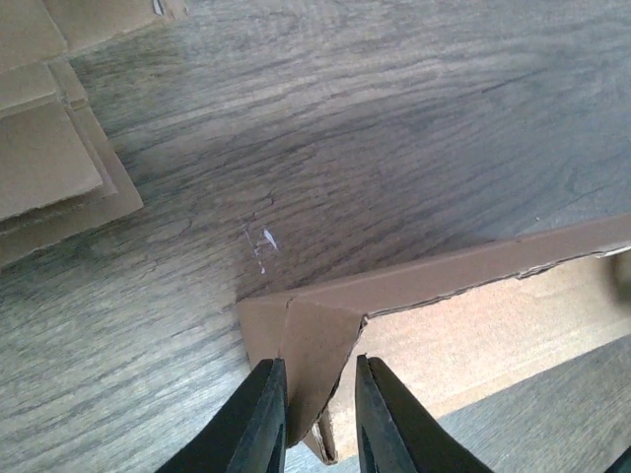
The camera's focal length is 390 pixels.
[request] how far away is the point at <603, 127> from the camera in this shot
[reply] The camera is separated from the point at <603, 127> by 32.1 centimetres.
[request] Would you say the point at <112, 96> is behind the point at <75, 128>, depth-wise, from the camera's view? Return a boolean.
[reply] True
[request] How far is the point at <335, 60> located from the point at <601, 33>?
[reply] The point at <335, 60> and the point at <601, 33> sit about 26.1 centimetres from each other.
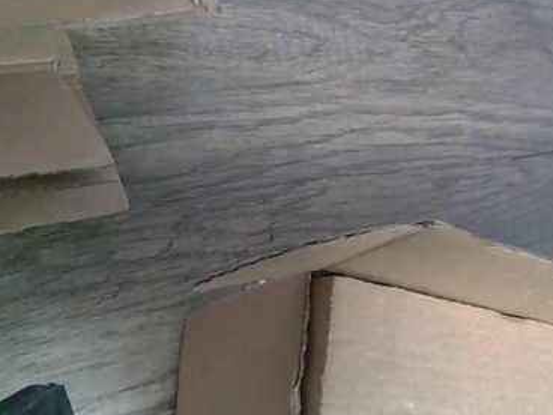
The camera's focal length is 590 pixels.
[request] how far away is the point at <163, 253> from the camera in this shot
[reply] The camera is separated from the point at <163, 253> by 23.6 centimetres.
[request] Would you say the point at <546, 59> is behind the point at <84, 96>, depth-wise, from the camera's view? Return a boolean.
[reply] True
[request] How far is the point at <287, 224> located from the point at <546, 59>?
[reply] The point at <287, 224> and the point at <546, 59> sit about 25.3 centimetres from each other.
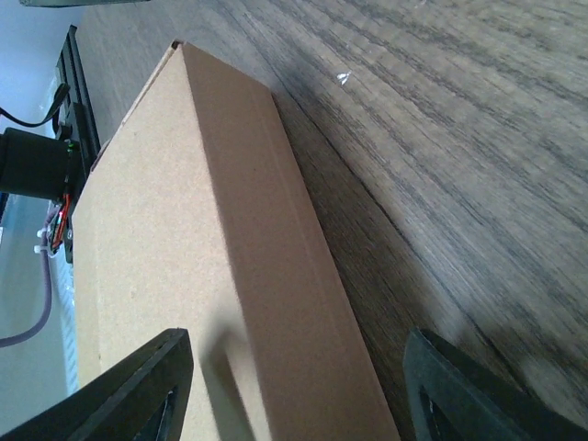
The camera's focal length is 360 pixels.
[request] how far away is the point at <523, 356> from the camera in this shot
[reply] The camera is separated from the point at <523, 356> by 9.2 centimetres.
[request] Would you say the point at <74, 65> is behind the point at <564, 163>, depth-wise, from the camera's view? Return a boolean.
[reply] True
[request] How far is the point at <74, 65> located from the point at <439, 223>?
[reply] The point at <74, 65> and the point at <439, 223> sit about 54.8 centimetres from each other.
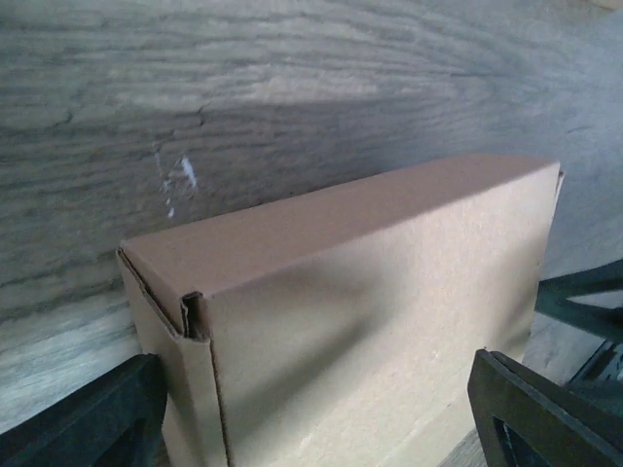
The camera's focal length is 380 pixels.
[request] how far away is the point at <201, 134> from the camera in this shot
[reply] The camera is separated from the point at <201, 134> by 15.1 centimetres.
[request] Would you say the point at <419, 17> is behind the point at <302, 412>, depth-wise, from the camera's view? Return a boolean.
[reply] True
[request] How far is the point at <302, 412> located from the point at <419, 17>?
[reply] The point at <302, 412> and the point at <419, 17> sit about 23.0 centimetres from each other.
